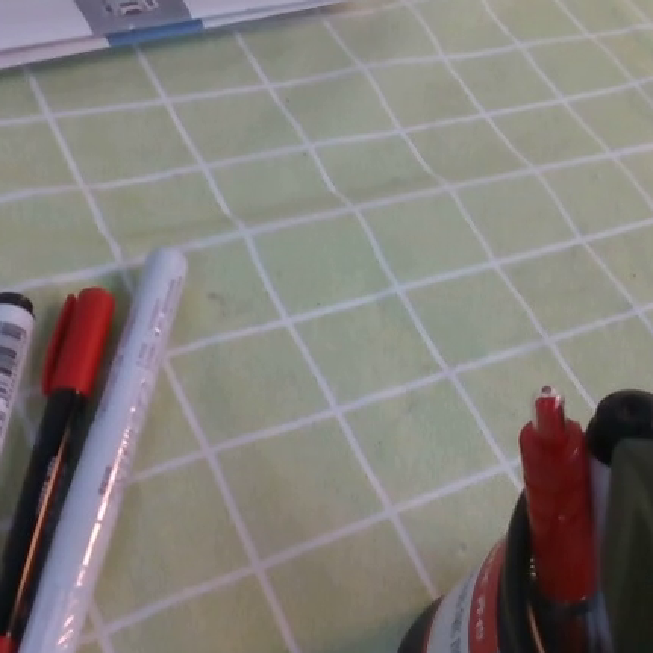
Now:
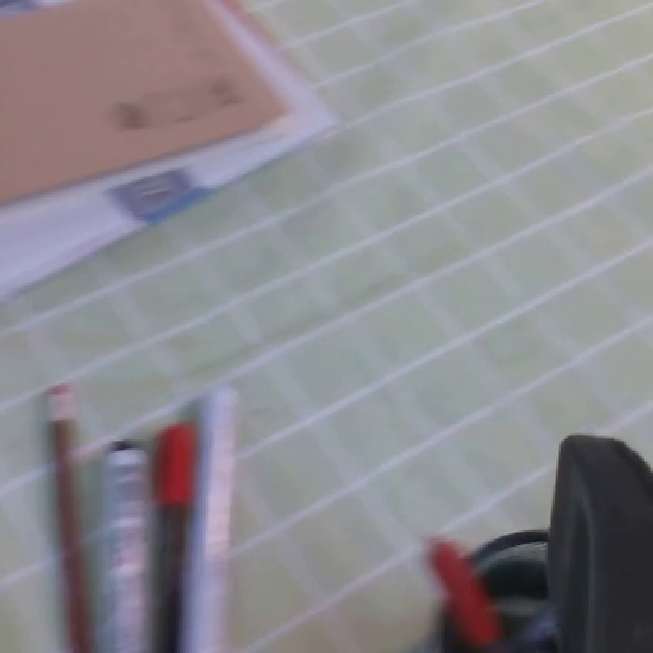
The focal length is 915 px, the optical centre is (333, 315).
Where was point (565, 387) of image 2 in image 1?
[627, 342]
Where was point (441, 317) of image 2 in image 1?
[473, 233]
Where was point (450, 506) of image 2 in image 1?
[462, 462]
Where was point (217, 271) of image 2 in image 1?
[190, 126]
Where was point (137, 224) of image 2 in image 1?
[98, 43]
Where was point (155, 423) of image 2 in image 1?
[63, 286]
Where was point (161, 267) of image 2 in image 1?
[117, 106]
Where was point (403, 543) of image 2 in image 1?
[392, 498]
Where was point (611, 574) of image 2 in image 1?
on the gripper
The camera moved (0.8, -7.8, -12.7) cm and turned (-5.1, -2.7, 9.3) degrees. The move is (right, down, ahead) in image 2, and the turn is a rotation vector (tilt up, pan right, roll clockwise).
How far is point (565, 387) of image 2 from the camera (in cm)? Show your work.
Same point in image 1: (627, 342)
Lens distortion: small
Corrected for the turn = (627, 342) rotated by (5.1, 2.7, -9.3) degrees = (670, 208)
Disparity in y = 208 - 387 = -179 px
Pixels from centre = 208 - 315 = -107 px
Depth = (focal length * move down - pixels from centre * move ahead) / disparity = (915 * (-7.8) - (-107) * (-12.7)) / (-179) = (-7137 - 1358.9) / (-179) = -8495.9 / (-179) = 47.5 cm
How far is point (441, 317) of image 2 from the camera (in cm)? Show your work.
Same point in image 1: (473, 233)
Lens distortion: small
Corrected for the turn = (473, 233) rotated by (5.1, 2.7, -9.3) degrees = (497, 124)
Disparity in y = 124 - 317 = -193 px
Pixels from centre = 124 - 315 = -191 px
Depth = (focal length * move down - pixels from centre * move ahead) / disparity = (915 * (-7.8) - (-191) * (-12.7)) / (-193) = (-7137 - 2425.7) / (-193) = -9562.7 / (-193) = 49.5 cm
